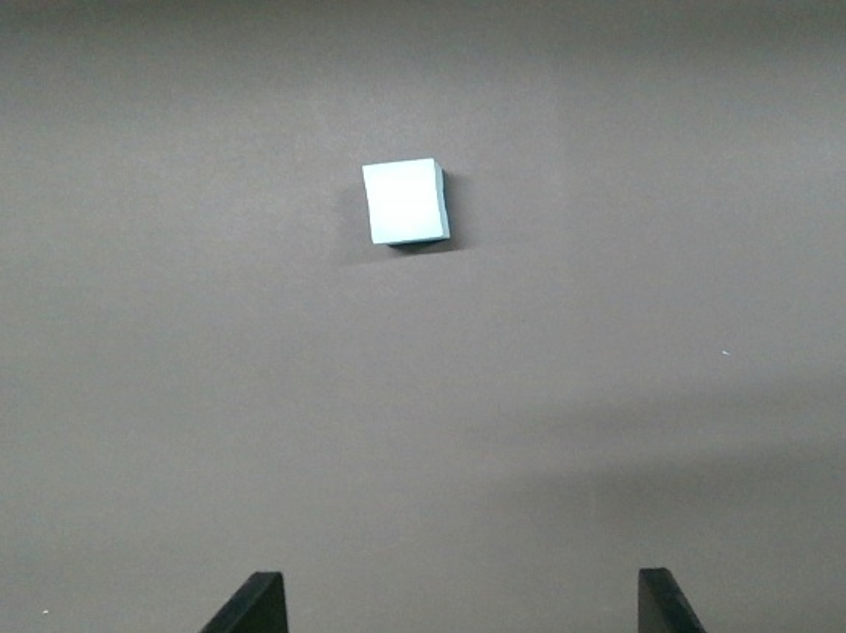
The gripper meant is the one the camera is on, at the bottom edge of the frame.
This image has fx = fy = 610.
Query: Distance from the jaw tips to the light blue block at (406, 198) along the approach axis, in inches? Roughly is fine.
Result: ~13 in
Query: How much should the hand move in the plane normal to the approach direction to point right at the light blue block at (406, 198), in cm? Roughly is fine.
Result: Left: 7 cm, up: 18 cm
